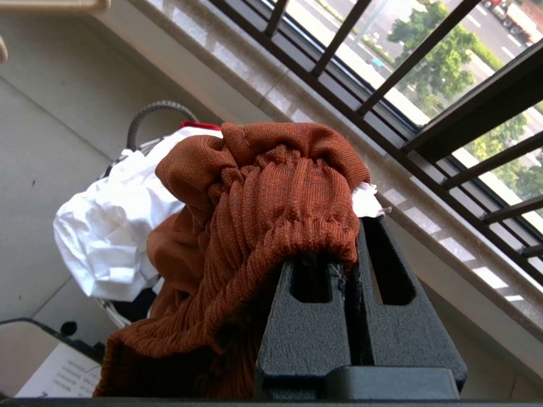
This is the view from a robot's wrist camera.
camera depth of the point at (360,126) (cm): 78.4
camera depth of the point at (235,78) (cm): 79.7
camera depth of the point at (414,74) (cm): 69.6
